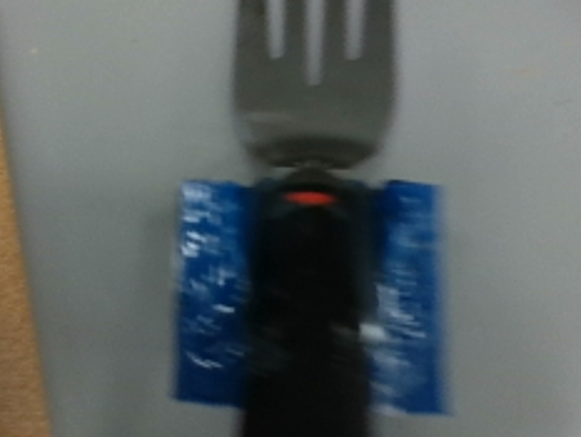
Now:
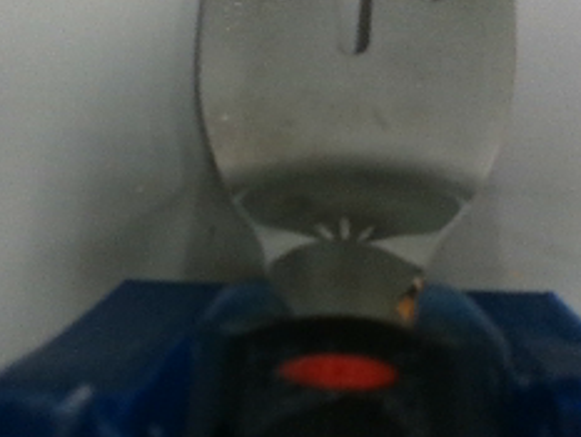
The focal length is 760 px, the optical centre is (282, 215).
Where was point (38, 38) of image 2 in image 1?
[148, 76]
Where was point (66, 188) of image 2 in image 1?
[165, 154]
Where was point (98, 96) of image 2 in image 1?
[182, 106]
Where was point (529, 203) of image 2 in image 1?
[411, 161]
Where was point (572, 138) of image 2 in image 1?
[433, 128]
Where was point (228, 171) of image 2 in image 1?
[251, 140]
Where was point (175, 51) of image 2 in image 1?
[224, 83]
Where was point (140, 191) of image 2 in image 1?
[205, 155]
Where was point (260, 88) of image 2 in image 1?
[270, 100]
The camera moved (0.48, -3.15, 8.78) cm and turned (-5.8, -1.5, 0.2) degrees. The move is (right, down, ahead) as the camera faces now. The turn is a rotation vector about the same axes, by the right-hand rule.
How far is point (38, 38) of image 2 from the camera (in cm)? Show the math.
Match in image 1: (148, 76)
Lens distortion: small
With the camera's turn undone = (148, 76) rotated by (5.8, 1.5, -0.2) degrees = (165, -4)
Disparity in x = 165 - 38 = 127 px
Pixels from centre = 165 - 282 = -117 px
Depth = (focal length · move right - pixels from centre · move ahead) / disparity = (760 · 0.48 - (-117) · 8.78) / 127 = (364.8 - (-1027.26)) / 127 = 1392.06 / 127 = 11.0 cm
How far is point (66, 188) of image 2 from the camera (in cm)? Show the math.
Match in image 1: (165, 154)
Lens distortion: small
With the camera's turn undone = (165, 154) rotated by (5.8, 1.5, -0.2) degrees = (184, 76)
Disparity in x = 184 - 66 = 118 px
Pixels from centre = 184 - 282 = -98 px
Depth = (focal length · move right - pixels from centre · move ahead) / disparity = (760 · 0.48 - (-98) · 8.78) / 118 = (364.8 - (-860.44)) / 118 = 1225.24 / 118 = 10.4 cm
